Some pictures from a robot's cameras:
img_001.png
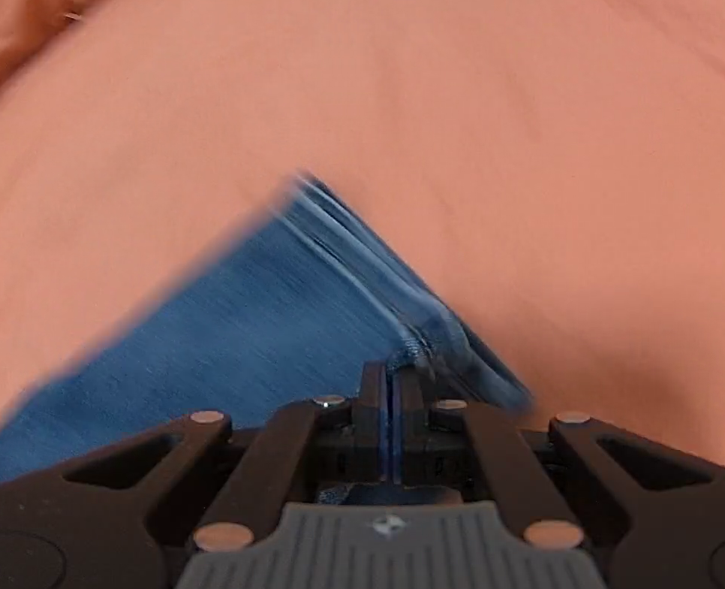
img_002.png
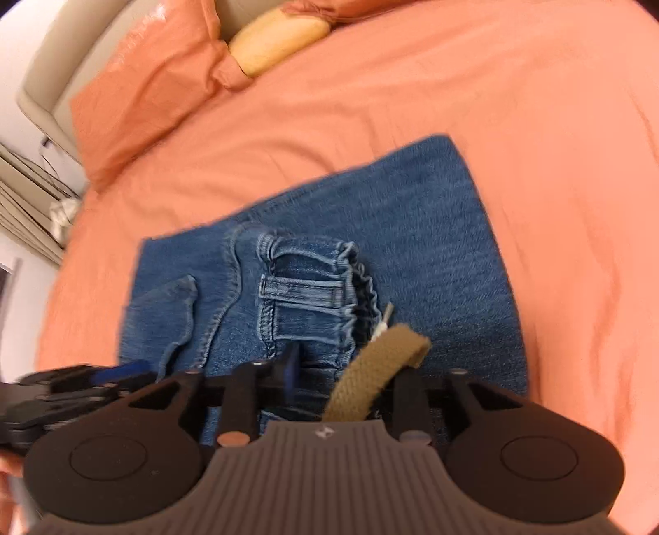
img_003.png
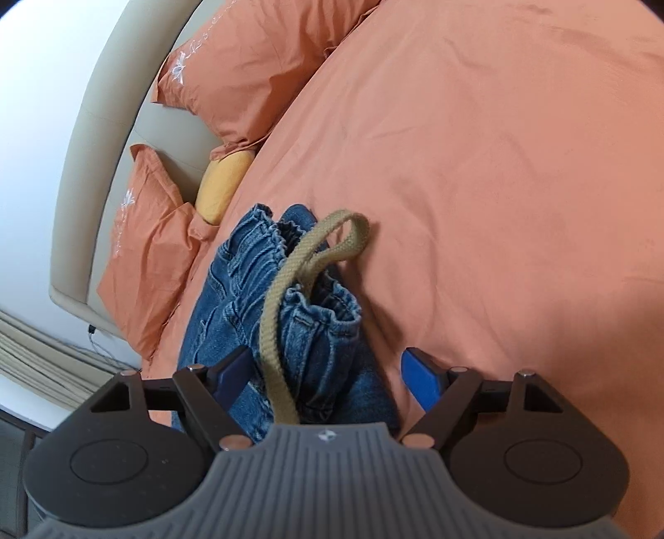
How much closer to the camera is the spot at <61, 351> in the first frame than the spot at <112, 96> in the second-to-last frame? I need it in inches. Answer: 6.2 inches.
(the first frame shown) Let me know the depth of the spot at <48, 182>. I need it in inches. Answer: 14.8 inches.
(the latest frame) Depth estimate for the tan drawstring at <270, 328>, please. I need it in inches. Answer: 5.2 inches.
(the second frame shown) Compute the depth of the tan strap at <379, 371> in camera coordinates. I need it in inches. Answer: 3.6 inches.
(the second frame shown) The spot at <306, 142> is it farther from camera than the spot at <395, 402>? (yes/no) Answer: Yes.
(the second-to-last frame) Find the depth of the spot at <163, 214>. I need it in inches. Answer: 14.4 inches.
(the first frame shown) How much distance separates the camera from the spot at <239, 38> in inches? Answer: 13.8 inches.
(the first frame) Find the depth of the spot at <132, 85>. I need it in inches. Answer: 14.8 inches.
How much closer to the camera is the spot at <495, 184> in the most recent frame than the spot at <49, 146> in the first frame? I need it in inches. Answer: 10.1 inches.
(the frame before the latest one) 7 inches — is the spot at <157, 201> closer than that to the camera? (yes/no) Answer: No.
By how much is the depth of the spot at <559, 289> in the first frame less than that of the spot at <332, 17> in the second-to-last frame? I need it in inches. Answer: 6.4 inches.
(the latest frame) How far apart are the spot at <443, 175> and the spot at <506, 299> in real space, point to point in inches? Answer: 3.5 inches.
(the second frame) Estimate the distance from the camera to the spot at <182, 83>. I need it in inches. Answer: 18.5 inches.
